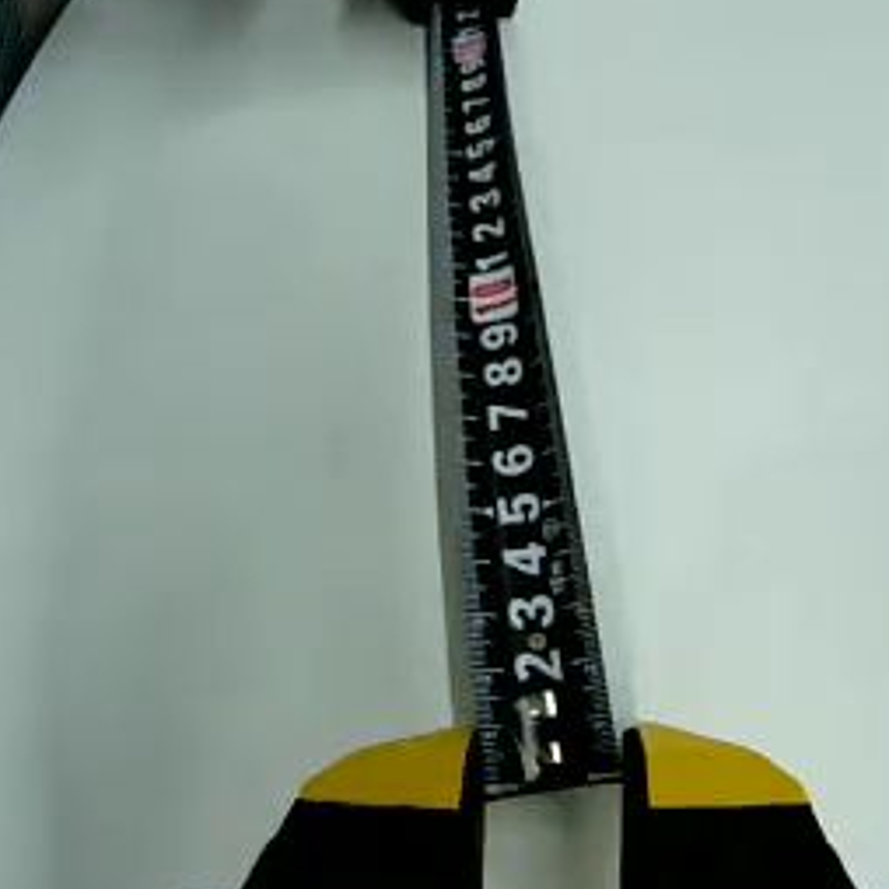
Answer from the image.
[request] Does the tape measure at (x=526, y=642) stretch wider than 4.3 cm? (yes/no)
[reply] no
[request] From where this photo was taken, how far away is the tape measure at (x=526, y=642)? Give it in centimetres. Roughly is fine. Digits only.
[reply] 13
